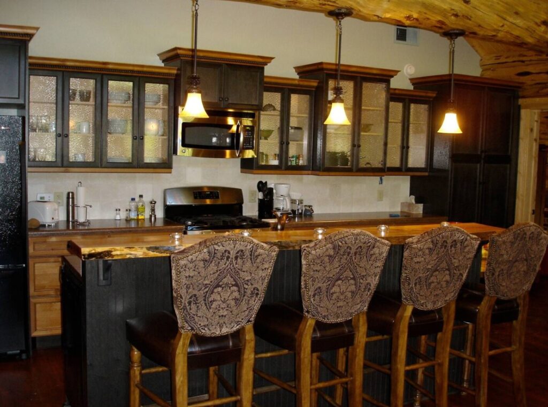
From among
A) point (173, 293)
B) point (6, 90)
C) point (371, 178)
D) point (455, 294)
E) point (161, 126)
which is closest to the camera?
point (173, 293)

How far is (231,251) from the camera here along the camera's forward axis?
2389 mm

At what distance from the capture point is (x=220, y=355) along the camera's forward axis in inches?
99.6

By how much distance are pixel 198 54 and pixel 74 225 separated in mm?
1727

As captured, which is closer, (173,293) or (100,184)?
(173,293)

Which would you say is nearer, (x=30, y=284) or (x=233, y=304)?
(x=233, y=304)

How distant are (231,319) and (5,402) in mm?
1914

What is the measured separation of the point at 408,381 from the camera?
3314mm

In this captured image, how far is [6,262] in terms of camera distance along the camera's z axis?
4.21 m

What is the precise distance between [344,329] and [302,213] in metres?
3.23

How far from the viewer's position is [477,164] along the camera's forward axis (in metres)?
6.32

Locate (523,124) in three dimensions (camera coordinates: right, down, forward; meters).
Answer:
(2.77, -0.88, 6.65)

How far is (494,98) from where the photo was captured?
21.0ft

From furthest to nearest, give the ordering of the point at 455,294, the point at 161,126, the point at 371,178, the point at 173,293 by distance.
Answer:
the point at 371,178, the point at 161,126, the point at 455,294, the point at 173,293

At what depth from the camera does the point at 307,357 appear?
270 centimetres

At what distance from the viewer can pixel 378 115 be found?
19.6 feet

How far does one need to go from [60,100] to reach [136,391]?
9.15 feet

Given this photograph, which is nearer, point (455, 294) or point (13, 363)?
point (455, 294)

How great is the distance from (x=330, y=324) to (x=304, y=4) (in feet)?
6.23

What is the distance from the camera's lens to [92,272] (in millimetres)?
2830

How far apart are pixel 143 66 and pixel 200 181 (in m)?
1.21

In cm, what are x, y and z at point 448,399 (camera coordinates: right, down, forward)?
(109, 122, 371)

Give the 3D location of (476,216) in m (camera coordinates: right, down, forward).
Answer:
(2.14, 0.14, 6.34)
